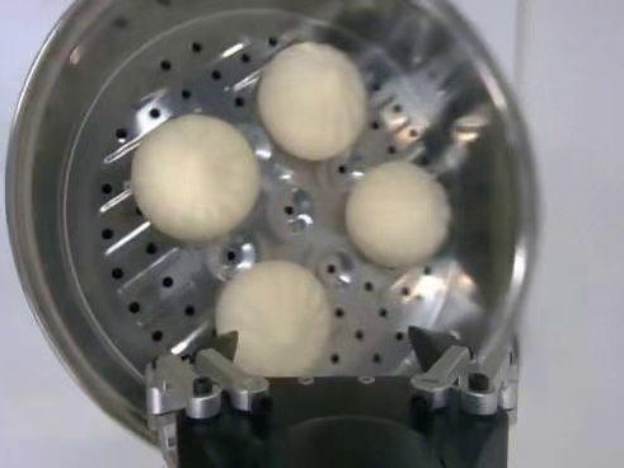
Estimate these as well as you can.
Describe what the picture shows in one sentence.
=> A robot gripper is positioned over a round, perforated metal steamer holding four pale, round buns that look like dough, on a light surface.
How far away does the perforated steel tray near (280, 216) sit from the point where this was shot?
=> It's about 29.0cm away.
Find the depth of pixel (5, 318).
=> 36.0cm.
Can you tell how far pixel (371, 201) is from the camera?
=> It's 27.3cm away.
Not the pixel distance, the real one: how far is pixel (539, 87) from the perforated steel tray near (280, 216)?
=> That's roughly 44.9cm.
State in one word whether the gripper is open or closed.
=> Open
